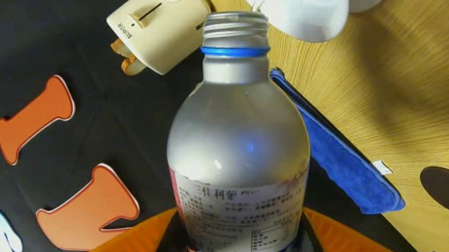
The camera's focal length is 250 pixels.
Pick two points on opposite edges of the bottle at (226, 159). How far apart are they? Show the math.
Real span ~ 5.6 cm
Opposite edges: (169, 169), (309, 147)
Span in pixels = sqrt((309 - 169)**2 + (169 - 147)**2) = 142 px
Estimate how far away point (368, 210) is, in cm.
40.5
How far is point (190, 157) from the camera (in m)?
0.089
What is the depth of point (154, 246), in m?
0.093
